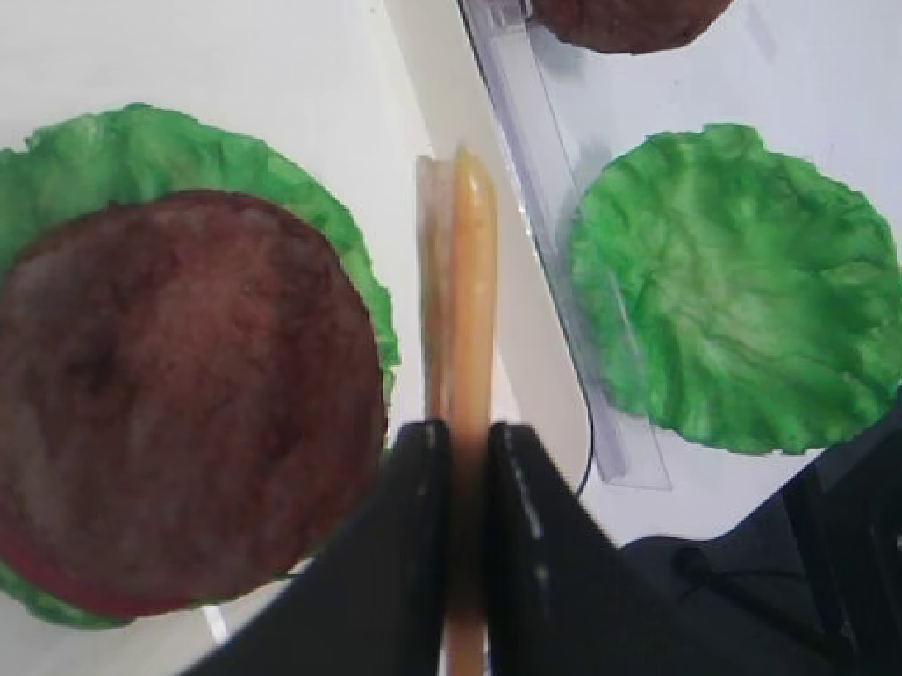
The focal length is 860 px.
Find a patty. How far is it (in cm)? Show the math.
Location: (176, 420)
Opposite edges: (140, 206), (199, 600)
Apparent size = sqrt((199 - 140)**2 + (600 - 206)**2) = 398 px
Real size ~ 8.5 cm
Distance from the camera = focal length * real size / apparent size = 860 * 8.5 / 398 = 18.4 cm
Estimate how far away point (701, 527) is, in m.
0.349
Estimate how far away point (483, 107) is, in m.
0.270
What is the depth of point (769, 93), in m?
0.407
